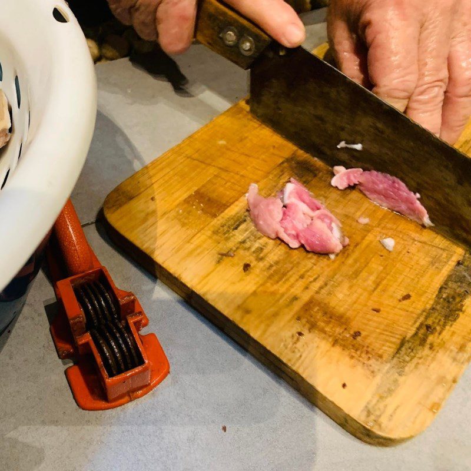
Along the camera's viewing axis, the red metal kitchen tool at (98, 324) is 43.6 cm out.
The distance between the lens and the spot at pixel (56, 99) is 35.2 cm.
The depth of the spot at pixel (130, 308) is 44.4 cm.
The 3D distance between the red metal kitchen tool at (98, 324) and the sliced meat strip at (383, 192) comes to 22.3 cm.
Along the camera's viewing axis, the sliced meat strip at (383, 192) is 52.6 cm out.
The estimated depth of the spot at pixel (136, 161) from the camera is 57.2 cm.
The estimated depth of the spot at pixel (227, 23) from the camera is 52.1 cm.
